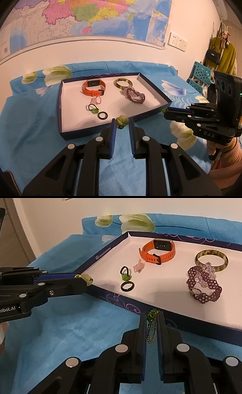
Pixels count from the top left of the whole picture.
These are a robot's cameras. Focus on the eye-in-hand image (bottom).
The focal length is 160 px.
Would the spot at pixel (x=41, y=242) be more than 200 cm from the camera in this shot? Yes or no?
No
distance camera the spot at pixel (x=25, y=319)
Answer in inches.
Close to 10.8 in.
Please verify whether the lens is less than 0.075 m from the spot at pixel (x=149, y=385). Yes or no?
No
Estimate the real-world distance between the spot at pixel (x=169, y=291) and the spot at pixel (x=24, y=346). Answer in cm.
25.7 cm
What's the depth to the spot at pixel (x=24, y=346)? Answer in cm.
The camera is 22.4 cm from the spot at pixel (x=24, y=346).
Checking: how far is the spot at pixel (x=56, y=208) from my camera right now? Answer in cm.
About 67.7 cm from the camera.
